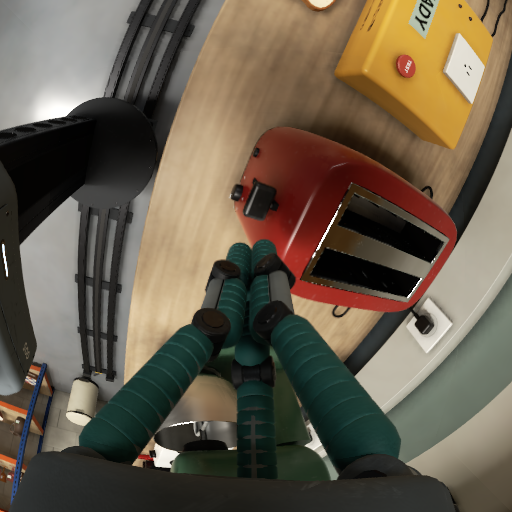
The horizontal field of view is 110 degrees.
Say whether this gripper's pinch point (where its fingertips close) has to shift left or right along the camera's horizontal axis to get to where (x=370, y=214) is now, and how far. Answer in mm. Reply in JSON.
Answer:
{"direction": "right", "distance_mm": 148}

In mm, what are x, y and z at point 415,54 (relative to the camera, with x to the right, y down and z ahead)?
(209, -265, 234)

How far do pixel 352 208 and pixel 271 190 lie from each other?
0.13 meters

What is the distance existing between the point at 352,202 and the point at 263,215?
12.8 centimetres

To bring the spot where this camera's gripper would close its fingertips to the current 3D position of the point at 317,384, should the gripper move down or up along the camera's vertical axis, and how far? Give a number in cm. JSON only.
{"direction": "down", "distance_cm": 2.6}

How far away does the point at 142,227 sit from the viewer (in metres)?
1.26

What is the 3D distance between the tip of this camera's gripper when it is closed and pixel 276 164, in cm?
14.0

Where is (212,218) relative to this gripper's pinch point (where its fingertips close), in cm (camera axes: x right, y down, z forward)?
(-6.5, -6.3, 23.8)

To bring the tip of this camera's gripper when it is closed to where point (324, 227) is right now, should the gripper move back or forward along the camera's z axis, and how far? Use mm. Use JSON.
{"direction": "forward", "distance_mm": 60}

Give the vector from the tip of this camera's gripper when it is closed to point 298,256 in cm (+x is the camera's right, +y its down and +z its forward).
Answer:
(4.0, -0.5, 7.1)

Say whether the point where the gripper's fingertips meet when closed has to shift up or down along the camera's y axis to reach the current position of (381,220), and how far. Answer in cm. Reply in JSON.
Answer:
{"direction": "up", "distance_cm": 5.2}

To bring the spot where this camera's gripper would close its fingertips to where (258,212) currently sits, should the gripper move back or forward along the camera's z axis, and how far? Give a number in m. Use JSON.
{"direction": "forward", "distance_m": 0.070}

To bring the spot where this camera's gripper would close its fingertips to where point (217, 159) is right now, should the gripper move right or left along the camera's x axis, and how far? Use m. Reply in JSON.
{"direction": "left", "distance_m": 0.053}

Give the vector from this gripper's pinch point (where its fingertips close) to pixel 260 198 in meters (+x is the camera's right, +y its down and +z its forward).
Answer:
(0.006, -0.056, 0.063)

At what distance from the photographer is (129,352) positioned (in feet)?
1.72

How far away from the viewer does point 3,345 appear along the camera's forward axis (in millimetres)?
165

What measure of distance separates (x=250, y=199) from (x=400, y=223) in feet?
0.77

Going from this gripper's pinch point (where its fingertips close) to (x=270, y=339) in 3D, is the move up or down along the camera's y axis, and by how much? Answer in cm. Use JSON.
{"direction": "down", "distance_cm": 2.5}

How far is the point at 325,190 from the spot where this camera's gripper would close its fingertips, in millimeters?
93

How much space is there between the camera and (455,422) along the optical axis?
14.79 inches
